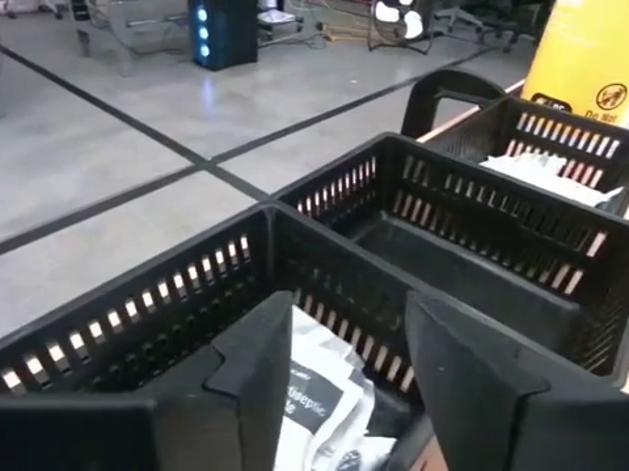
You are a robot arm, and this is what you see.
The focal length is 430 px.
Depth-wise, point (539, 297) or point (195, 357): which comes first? It's point (195, 357).
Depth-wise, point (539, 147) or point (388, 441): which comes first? It's point (388, 441).
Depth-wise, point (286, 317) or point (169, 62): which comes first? It's point (286, 317).
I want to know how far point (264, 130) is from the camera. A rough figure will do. It's roughly 2.41 m from the lens.
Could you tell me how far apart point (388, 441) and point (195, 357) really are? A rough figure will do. 0.11 m
